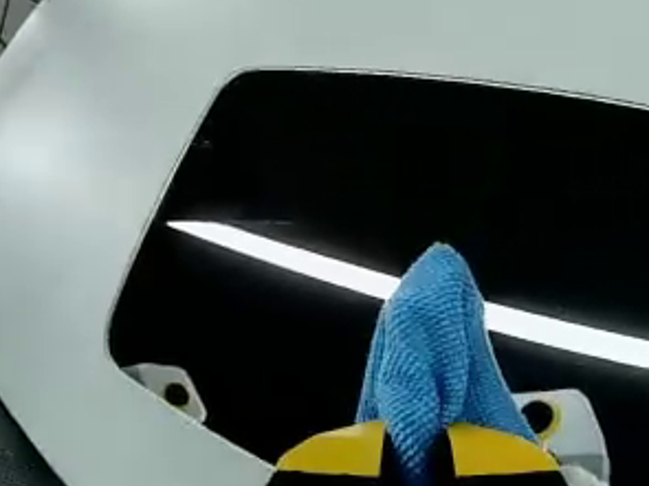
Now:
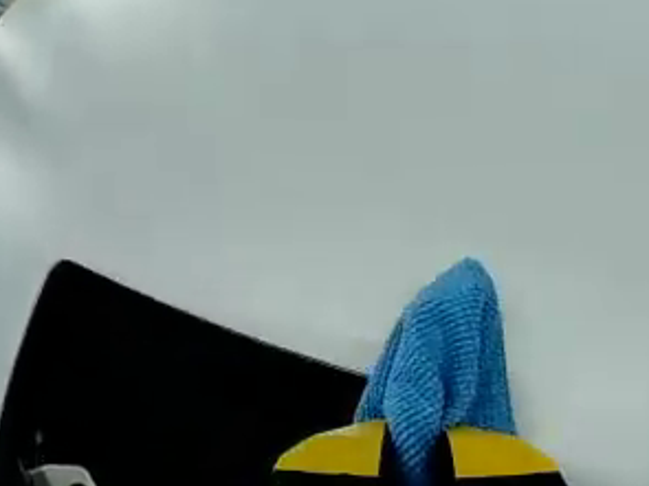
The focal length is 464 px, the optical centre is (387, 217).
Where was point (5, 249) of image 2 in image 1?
[150, 91]
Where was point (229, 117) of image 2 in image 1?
out of view
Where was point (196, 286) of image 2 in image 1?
[414, 62]
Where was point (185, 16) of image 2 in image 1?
out of view
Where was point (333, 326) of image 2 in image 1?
[555, 74]
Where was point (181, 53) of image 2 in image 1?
out of view
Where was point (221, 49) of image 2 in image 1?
out of view
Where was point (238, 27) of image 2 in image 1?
out of view
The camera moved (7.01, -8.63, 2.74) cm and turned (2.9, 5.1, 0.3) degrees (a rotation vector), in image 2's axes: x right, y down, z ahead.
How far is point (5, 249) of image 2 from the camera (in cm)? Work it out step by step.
In image 1: (150, 91)
Lens distortion: too large to triangulate
Depth by eye: about 21.9 cm
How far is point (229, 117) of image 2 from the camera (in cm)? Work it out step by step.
In image 1: out of view, so can't triangulate
Depth by eye: about 21.7 cm
